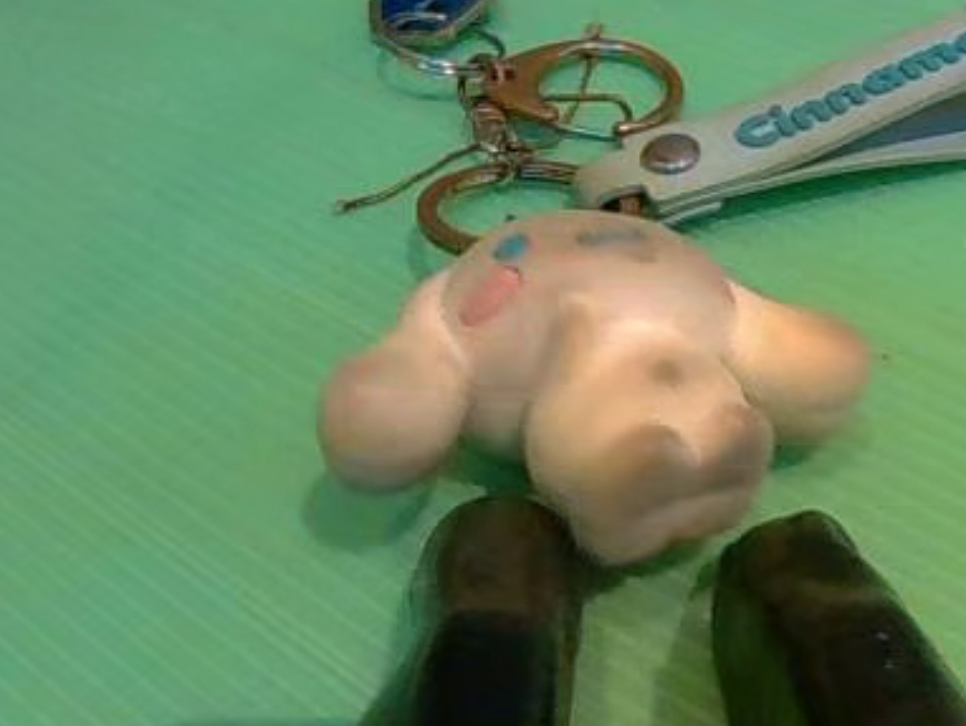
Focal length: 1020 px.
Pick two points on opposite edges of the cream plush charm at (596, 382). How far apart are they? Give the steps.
Actual size ≈ 4.6 cm
Endpoints: (399, 320), (799, 447)
Size in pixels = √((799 - 399)² + (447 - 320)²) = 420 px
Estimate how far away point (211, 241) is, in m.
0.146
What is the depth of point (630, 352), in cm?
10.0
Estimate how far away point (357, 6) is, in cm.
17.8
